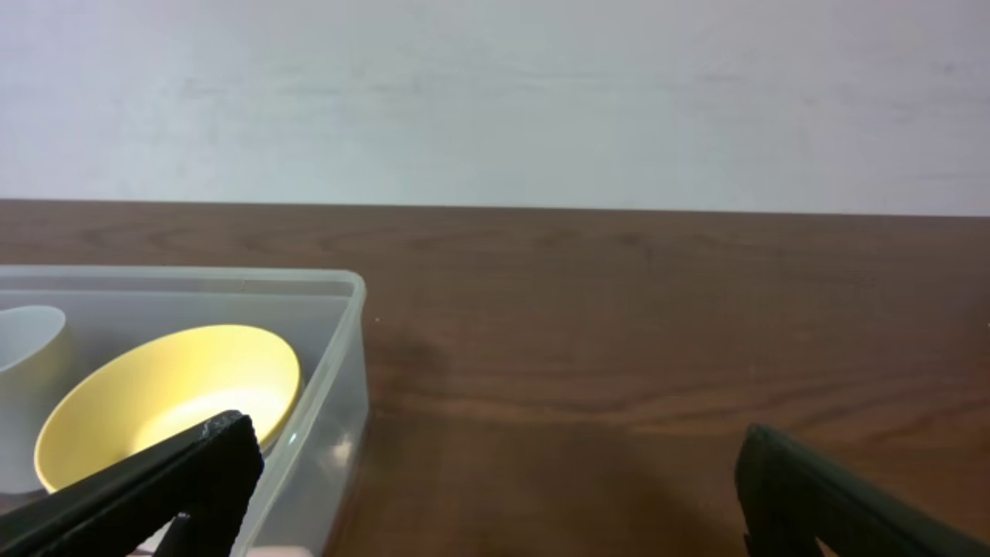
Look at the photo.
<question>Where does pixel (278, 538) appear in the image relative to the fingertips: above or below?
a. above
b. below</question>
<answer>b</answer>
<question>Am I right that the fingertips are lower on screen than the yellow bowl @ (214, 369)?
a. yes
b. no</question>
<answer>a</answer>
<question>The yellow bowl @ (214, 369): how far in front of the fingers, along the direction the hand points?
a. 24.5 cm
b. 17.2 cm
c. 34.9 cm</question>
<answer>b</answer>
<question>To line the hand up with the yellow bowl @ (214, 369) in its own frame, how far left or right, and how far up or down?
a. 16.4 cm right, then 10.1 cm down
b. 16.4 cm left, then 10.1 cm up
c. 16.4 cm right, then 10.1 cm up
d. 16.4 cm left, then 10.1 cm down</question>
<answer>d</answer>
